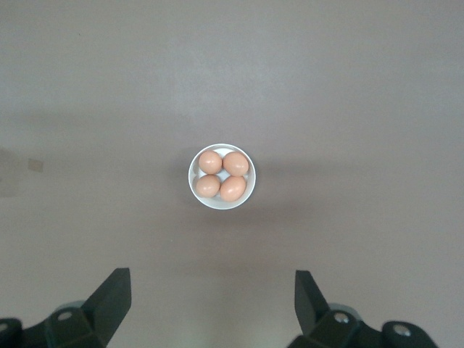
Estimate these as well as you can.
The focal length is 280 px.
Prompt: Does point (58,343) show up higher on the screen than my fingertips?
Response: No.

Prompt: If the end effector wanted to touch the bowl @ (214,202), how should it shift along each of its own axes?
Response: It's 2.0 centimetres to the left, 3.1 centimetres down and 35.0 centimetres forward.

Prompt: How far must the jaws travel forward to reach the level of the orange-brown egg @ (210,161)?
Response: Around 32.8 centimetres forward.

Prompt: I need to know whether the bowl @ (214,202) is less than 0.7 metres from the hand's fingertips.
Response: Yes

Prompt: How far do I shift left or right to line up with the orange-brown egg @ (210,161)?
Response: 2.6 centimetres to the left, approximately.

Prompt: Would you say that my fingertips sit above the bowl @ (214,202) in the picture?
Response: No.

